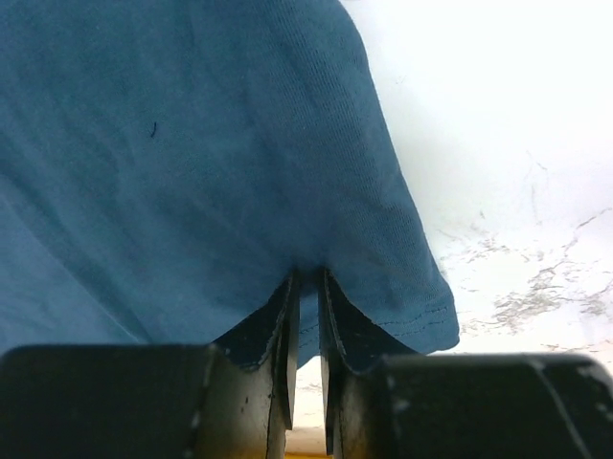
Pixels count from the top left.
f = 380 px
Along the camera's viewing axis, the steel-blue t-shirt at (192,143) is one hundred nineteen millimetres out.
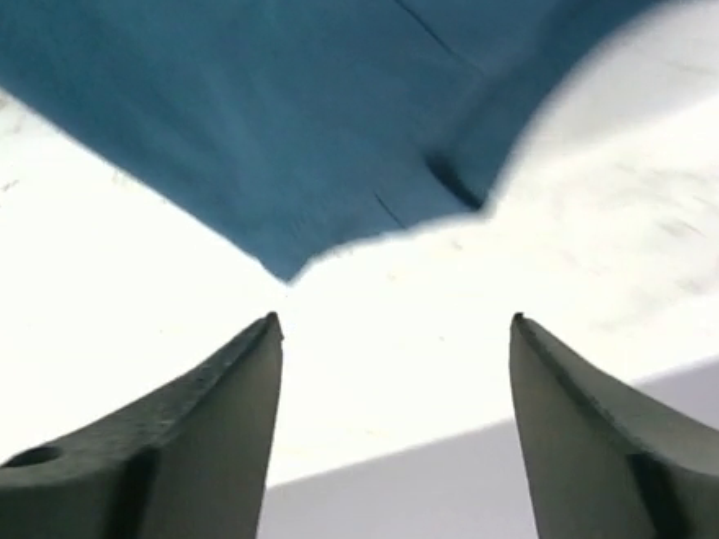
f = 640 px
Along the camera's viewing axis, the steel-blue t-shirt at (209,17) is one hundred thirty-nine millimetres out.
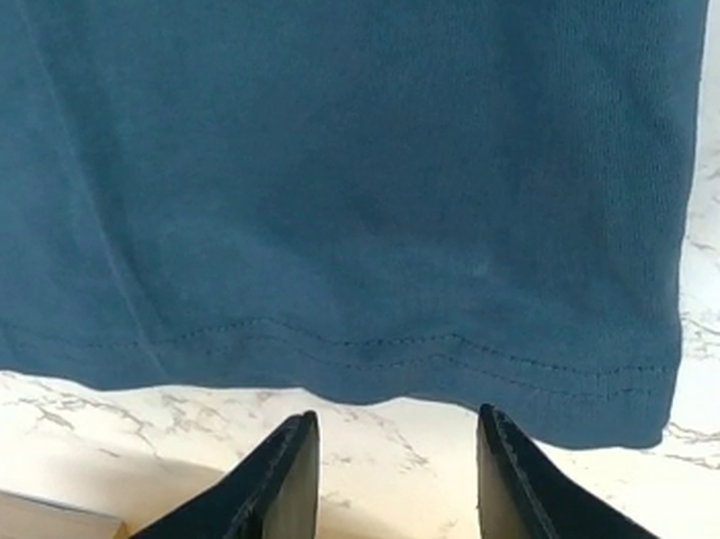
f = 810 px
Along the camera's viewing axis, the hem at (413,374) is two hundred one millimetres out.
